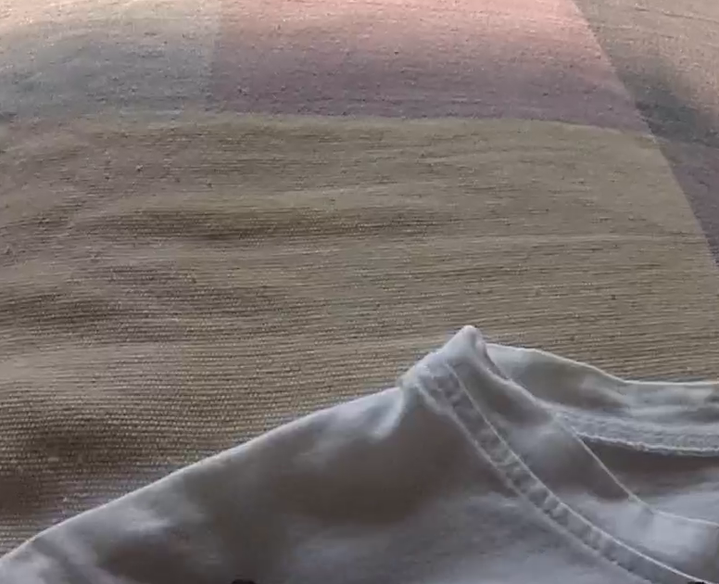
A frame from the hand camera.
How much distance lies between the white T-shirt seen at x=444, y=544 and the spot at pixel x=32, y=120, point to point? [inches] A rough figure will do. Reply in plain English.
roughly 8 inches
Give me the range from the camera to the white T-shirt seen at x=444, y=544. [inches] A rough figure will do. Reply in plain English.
I'd estimate 6 inches.
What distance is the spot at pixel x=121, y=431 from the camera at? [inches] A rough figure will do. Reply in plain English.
Around 6 inches.
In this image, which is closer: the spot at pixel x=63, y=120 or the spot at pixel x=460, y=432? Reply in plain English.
It's the spot at pixel x=460, y=432.
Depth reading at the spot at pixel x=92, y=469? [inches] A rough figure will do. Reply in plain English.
About 6 inches from the camera.
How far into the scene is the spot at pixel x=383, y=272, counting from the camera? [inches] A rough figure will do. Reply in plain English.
Roughly 8 inches from the viewpoint.
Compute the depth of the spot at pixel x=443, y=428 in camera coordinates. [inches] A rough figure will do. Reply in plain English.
Roughly 6 inches from the viewpoint.
